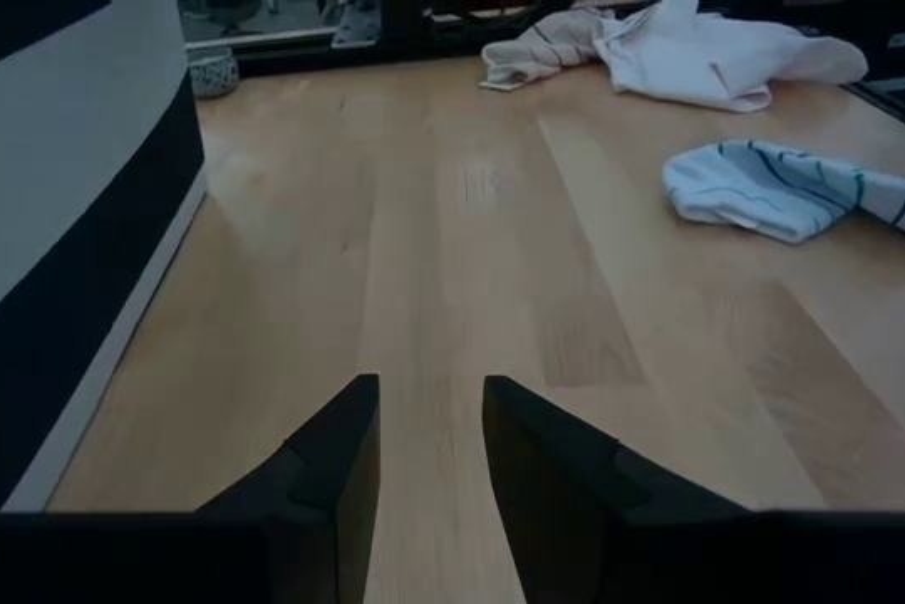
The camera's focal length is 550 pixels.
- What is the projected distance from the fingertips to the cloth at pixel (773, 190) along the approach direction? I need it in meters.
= 0.217
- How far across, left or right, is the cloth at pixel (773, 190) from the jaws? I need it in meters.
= 0.212 right
